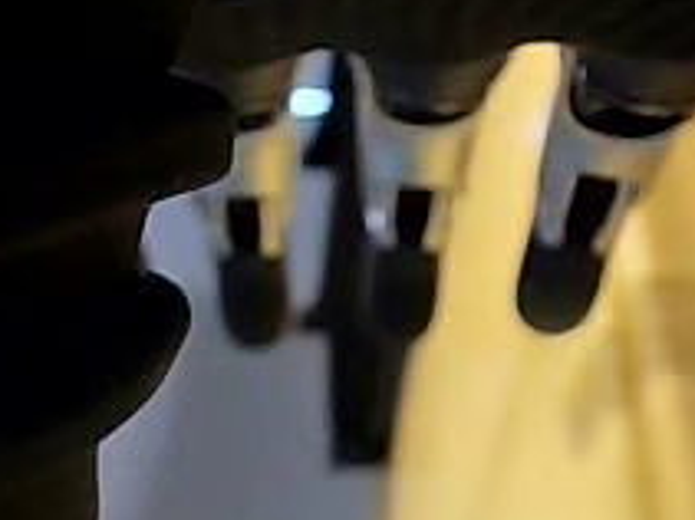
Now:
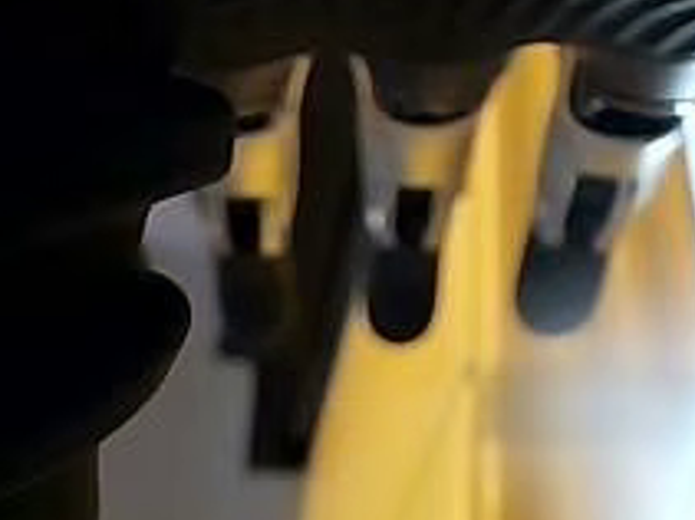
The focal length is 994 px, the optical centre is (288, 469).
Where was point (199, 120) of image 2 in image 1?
on the gripper
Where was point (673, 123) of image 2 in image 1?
on the gripper
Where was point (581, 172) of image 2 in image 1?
on the gripper
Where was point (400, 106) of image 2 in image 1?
on the gripper
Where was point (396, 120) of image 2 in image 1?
on the gripper
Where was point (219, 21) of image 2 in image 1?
on the gripper
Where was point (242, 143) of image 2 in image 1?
on the gripper
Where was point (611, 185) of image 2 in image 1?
on the gripper
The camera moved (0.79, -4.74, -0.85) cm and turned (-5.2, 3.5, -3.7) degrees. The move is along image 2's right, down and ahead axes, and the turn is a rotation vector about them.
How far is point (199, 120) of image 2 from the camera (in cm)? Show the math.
Same point in image 1: it moves with the camera, so can't triangulate
Depth ≈ 6.2 cm
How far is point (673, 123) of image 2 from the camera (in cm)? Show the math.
Same point in image 1: it moves with the camera, so can't triangulate
Depth ≈ 12.3 cm
